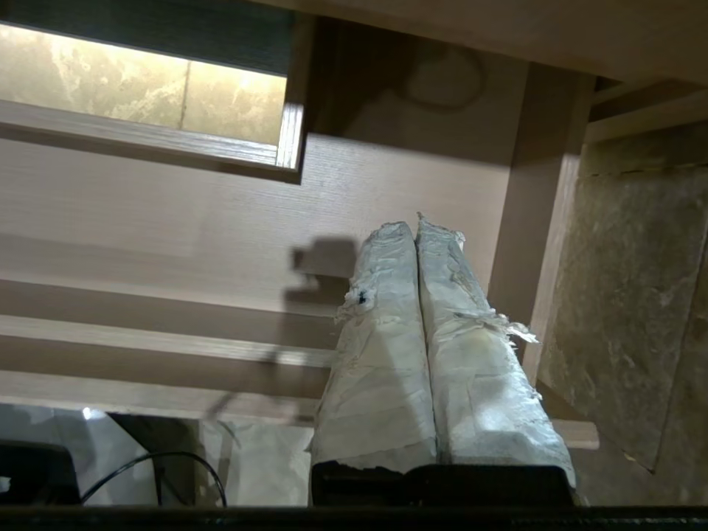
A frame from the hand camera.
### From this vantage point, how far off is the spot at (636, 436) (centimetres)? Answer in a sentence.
The distance between the lens and the spot at (636, 436) is 47.7 centimetres.

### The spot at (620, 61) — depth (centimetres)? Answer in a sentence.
From the lens, the spot at (620, 61) is about 35.3 centimetres away.

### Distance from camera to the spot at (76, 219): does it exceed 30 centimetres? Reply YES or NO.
YES

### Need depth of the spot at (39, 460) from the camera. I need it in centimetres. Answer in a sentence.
Measured from the camera, the spot at (39, 460) is 57.9 centimetres away.

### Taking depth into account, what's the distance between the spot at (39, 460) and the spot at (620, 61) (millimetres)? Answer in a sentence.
Measured in 3D, the distance from the spot at (39, 460) to the spot at (620, 61) is 735 millimetres.

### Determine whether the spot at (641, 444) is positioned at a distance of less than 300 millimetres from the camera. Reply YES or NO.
NO

